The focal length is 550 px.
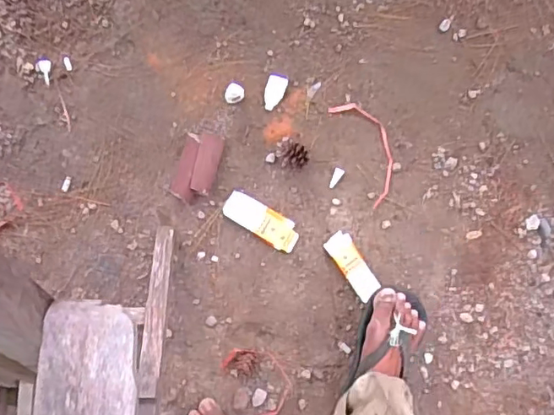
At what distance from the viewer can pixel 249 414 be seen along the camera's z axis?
950 mm

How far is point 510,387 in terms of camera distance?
39.27 inches

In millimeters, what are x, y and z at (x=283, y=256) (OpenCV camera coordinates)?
(11, 84, 958)

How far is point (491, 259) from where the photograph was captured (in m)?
0.99

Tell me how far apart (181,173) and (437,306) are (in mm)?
507

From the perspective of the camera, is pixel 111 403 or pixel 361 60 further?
pixel 361 60

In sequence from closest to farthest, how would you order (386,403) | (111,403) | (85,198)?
(111,403) → (386,403) → (85,198)

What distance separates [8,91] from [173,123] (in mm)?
277

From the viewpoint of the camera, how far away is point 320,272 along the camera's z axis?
3.178 feet

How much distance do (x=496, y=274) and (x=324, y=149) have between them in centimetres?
38.4

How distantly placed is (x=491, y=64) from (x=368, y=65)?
225 mm

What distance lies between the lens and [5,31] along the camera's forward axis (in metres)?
0.93

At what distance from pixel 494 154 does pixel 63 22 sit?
2.574ft

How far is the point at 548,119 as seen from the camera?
1.00 m

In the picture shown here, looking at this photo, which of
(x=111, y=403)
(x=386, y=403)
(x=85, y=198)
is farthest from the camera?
(x=85, y=198)

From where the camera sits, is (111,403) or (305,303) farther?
(305,303)

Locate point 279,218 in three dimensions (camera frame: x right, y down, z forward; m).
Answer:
(0.004, 0.019, 0.946)

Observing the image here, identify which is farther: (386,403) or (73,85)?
(73,85)

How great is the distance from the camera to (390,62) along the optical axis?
3.202 feet

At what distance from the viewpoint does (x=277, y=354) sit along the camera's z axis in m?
0.96

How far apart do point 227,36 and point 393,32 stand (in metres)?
0.29

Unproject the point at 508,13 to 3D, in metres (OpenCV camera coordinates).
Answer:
(0.420, -0.353, 1.002)

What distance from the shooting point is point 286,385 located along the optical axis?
3.149 feet
